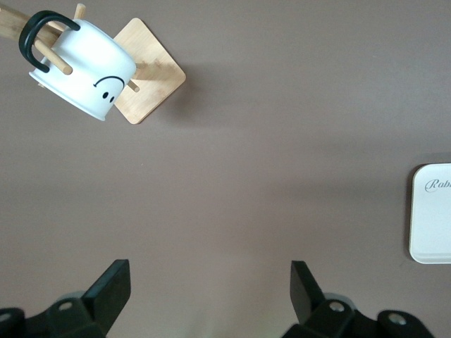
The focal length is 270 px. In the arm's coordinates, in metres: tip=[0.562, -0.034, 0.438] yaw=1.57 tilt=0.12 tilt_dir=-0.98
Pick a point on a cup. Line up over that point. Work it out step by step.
Cup: at (103, 68)
Going straight down, the gripper lands at: (243, 168)
Offset right in the image ≈ -0.146 m
Offset up in the image ≈ 0.160 m
Image right, in the arm's axes = (cos(yaw), sin(yaw)) = (cos(1.57), sin(1.57)) = (0.001, 1.000)
Image up, in the arm's axes = (-sin(yaw), cos(yaw)) = (-1.000, 0.001)
Move = offset right * image right + offset up * image up = -0.146 * (0.001, 1.000) + 0.160 * (-1.000, 0.001) = (-0.160, -0.146) m
Goal = tip + move = (0.562, -0.034) + (-0.160, -0.146) = (0.402, -0.180) m
Length of the move = sqrt((-0.160)^2 + (-0.146)^2) = 0.217 m
Lined up before the move (within 0.02 m)? 0.217 >= 0.02, so no
